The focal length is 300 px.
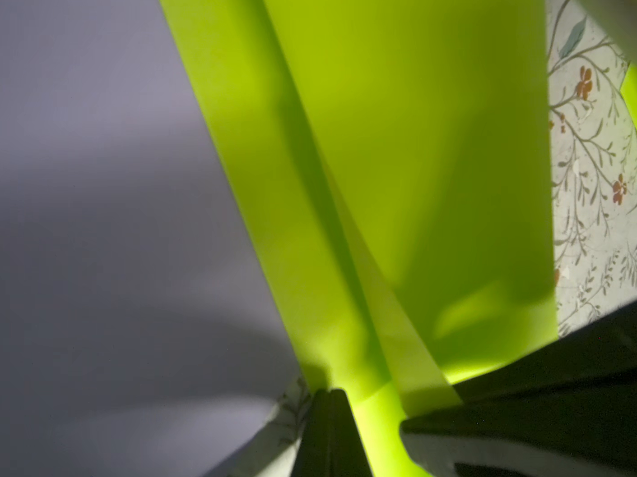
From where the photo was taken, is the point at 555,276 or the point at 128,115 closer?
the point at 128,115

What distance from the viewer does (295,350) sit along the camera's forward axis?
3.56 inches

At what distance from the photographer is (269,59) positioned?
72mm

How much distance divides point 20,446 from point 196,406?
0.033 meters

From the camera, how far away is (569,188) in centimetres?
15.2

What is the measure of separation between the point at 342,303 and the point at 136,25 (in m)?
0.080

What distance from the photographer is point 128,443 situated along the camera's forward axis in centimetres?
7.5

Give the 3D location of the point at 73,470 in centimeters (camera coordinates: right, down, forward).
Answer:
(-5.4, 4.8, 7.0)

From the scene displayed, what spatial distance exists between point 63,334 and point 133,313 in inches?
0.50

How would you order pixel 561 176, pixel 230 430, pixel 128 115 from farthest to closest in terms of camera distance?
pixel 561 176
pixel 230 430
pixel 128 115

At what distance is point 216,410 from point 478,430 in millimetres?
65

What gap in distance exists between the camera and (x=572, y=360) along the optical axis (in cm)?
6.5

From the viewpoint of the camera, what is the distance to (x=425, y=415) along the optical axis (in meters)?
0.088

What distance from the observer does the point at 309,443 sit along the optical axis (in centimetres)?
7.3

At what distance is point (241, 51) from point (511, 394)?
98 millimetres

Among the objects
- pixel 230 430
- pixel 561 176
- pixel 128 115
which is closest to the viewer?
pixel 128 115

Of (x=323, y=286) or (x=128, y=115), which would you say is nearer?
(x=128, y=115)

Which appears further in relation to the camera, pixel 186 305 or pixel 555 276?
pixel 555 276

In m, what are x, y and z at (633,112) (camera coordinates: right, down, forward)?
(0.188, -0.071, 0.173)

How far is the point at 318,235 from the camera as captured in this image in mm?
86

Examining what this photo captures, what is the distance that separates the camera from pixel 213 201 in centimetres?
7.5

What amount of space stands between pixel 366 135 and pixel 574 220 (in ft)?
0.472

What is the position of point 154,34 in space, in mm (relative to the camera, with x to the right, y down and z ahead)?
(-34, -40, 64)
